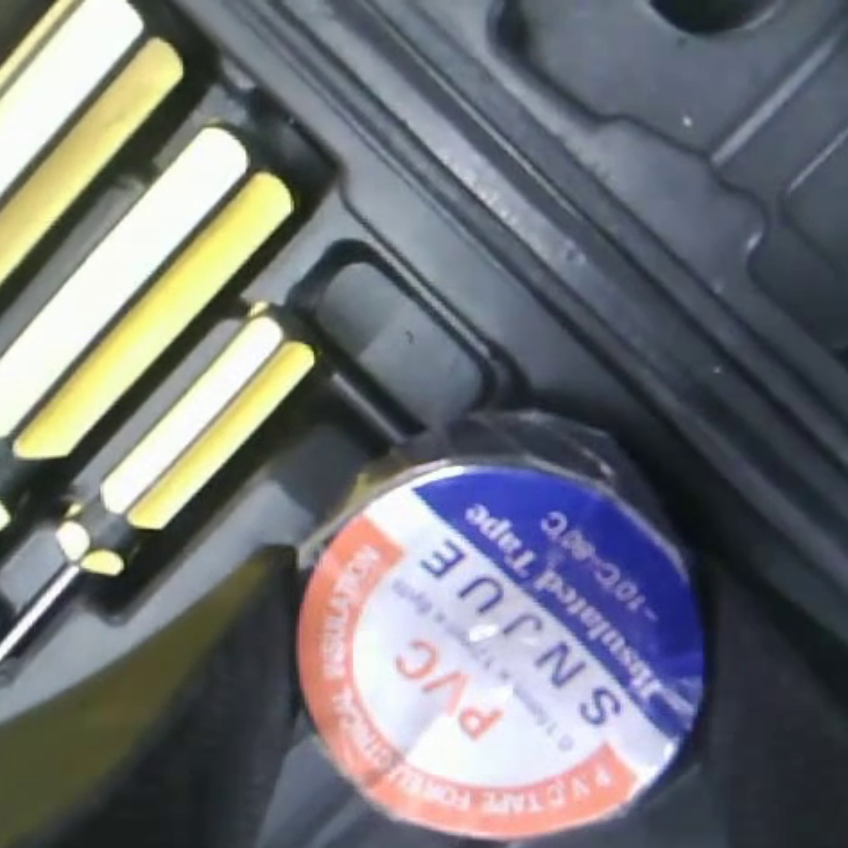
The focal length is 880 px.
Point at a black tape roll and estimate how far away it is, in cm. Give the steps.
Location: (502, 655)
Endpoints: (298, 634), (704, 663)
Size in pixels = √((704 - 298)² + (663 - 634)²) = 407 px
True size ≈ 4.9 cm
Distance from the camera = focal length · true size / size in pixels = 880 · 4.9 / 407 = 10.6 cm
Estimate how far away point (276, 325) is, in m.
0.130
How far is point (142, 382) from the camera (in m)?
0.137
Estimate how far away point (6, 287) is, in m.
0.140
